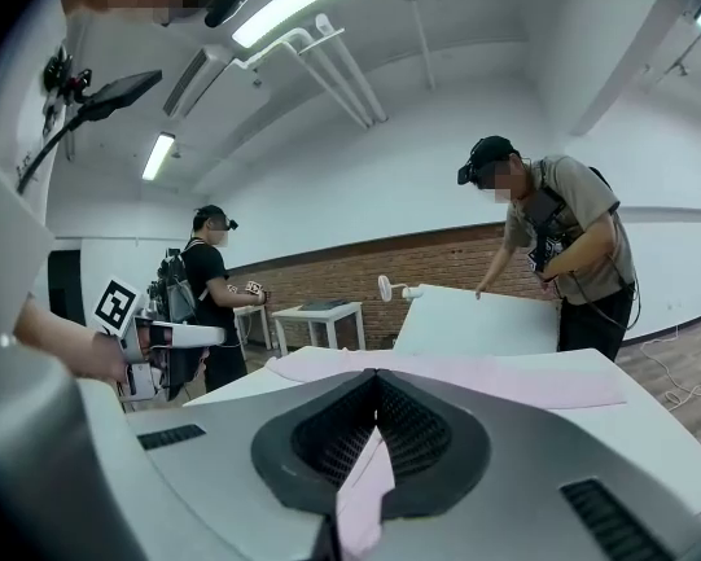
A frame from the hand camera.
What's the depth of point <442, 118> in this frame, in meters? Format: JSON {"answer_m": 1.50}
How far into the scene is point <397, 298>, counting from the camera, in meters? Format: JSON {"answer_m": 2.04}
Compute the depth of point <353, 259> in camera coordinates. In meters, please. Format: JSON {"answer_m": 2.26}
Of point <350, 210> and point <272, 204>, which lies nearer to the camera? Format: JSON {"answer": "point <350, 210>"}
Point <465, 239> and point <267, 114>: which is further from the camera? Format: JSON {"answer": "point <267, 114>"}
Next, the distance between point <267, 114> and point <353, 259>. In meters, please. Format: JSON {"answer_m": 2.16}
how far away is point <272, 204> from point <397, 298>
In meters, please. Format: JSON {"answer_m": 2.16}
